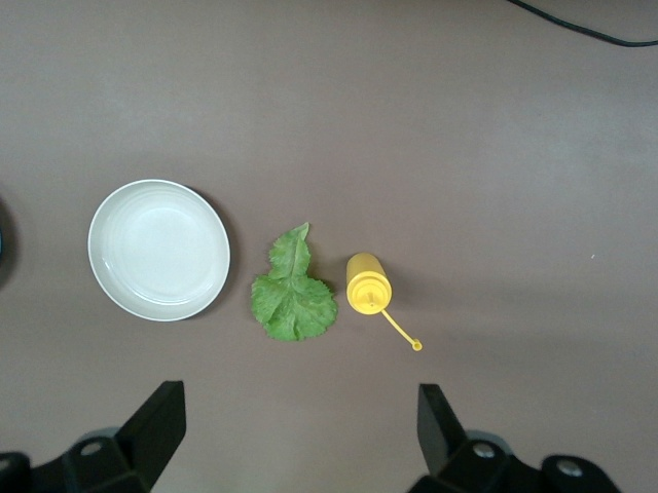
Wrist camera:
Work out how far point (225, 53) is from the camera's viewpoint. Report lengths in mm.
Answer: 522
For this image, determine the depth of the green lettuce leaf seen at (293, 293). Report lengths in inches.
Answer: 21.9
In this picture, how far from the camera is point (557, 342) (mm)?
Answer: 569
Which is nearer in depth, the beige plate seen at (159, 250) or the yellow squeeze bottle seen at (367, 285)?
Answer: yellow squeeze bottle
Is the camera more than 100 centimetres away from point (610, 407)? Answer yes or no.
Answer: no
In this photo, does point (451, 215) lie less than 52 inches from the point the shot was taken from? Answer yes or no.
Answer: yes
